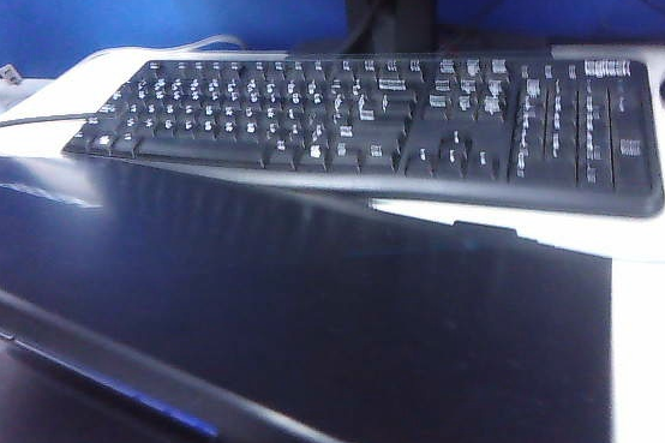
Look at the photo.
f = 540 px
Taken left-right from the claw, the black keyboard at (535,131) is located 14 centimeters right.
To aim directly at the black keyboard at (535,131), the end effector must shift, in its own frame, down.
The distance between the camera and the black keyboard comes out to 36 centimeters.
